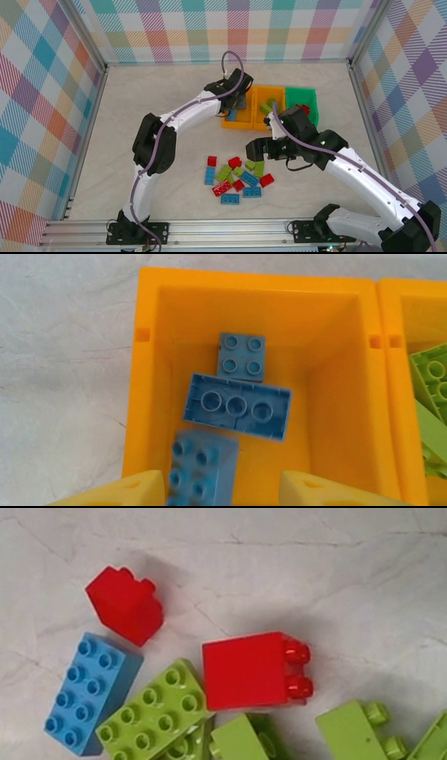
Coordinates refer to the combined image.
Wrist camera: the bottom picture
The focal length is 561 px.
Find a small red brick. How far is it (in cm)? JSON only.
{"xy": [126, 602], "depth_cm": 28.5}
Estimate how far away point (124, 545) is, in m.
0.328
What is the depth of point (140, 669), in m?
0.317
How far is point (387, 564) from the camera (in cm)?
25.1
